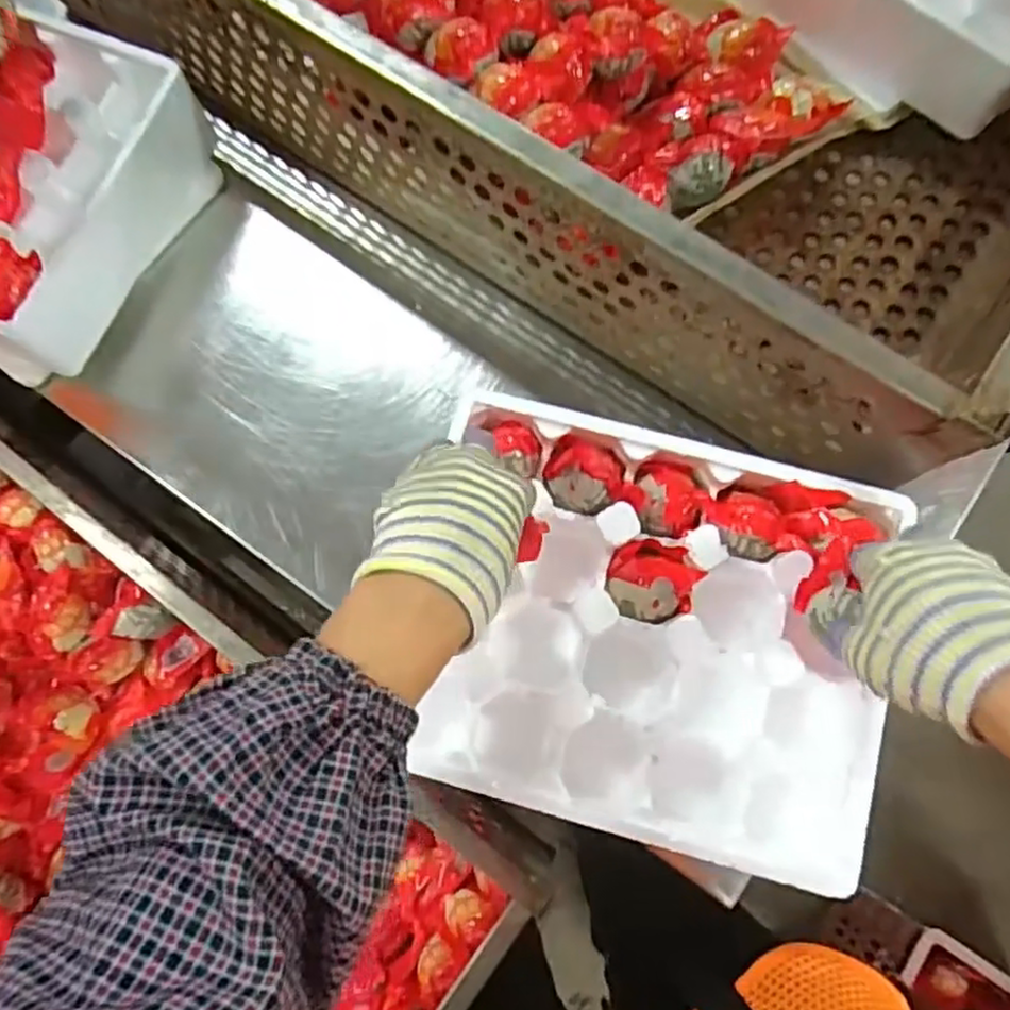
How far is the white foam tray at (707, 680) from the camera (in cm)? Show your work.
Edges: (426, 695), (877, 769)
Real span ≈ 29.2 cm
Span in the image = √((877 - 426)² + (769 - 695)²) = 457 px
Focal length ≈ 740 px
Depth = focal length · real span / span in the image = 740 · 29.2 / 457 = 47.3 cm
